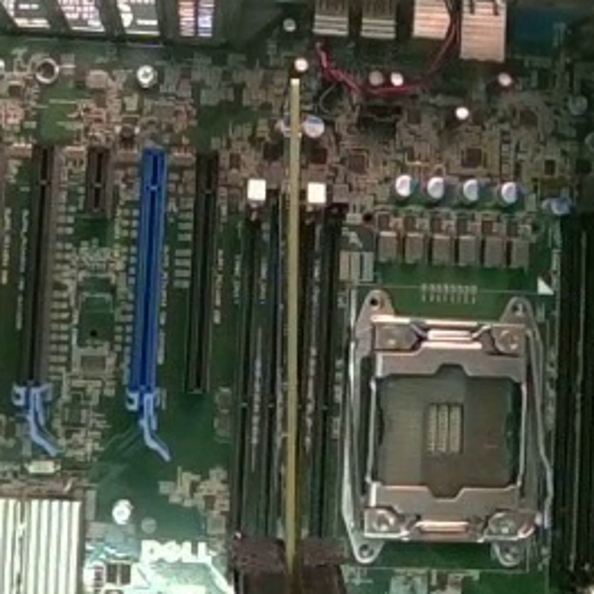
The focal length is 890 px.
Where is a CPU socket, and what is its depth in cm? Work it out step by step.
Position in the image: (439, 437)
Opposite edges: (442, 320), (442, 541)
Size in pixels = 541 - 320 = 221 px
Real size ≈ 8.4 cm
Distance from the camera = focal length * real size / size in pixels = 890 * 8.4 / 221 = 33.8 cm
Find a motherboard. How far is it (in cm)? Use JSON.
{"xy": [64, 253], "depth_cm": 33.9}
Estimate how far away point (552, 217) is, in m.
0.350
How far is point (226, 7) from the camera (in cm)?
29.6
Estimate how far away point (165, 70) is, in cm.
34.6
